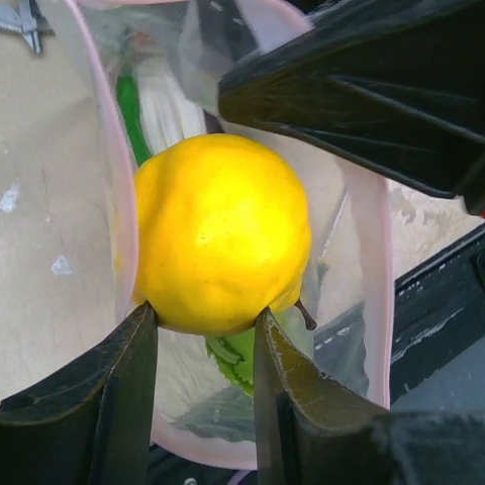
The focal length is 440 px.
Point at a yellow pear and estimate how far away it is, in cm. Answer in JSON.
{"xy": [219, 232], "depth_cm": 12.2}
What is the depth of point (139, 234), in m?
0.134
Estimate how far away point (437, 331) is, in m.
0.528
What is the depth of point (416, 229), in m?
0.523
